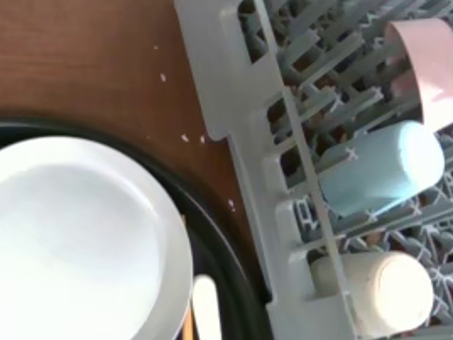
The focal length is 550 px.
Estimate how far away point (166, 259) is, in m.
0.43
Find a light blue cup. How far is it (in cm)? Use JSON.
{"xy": [386, 164], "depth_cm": 44.7}
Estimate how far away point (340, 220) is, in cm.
51.2
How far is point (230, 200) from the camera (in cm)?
48.9
